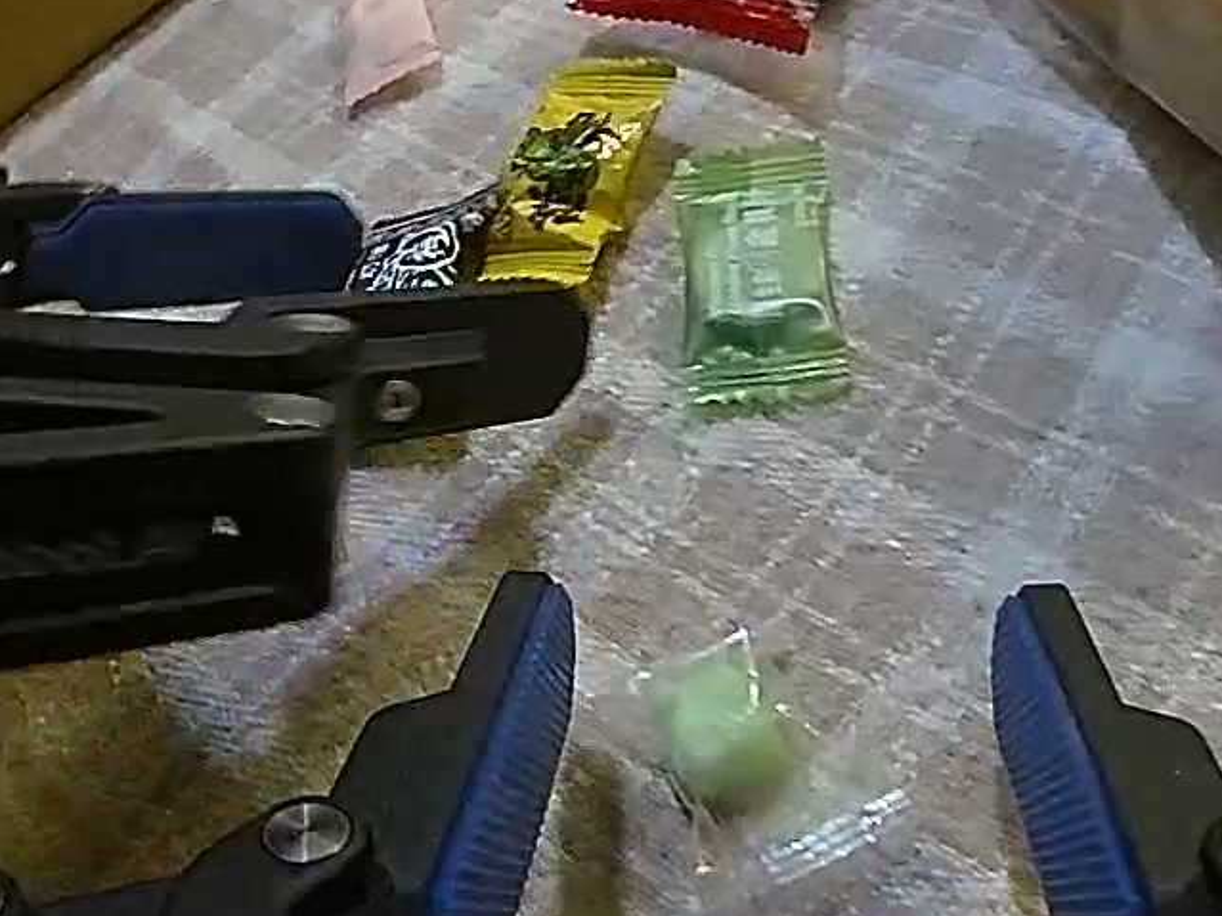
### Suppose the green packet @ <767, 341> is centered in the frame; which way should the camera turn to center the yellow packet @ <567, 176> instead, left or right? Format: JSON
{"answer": "left"}

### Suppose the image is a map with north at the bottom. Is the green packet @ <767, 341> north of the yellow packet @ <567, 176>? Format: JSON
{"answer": "yes"}

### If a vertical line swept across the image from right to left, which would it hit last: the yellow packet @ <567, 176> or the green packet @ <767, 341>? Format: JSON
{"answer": "the yellow packet"}

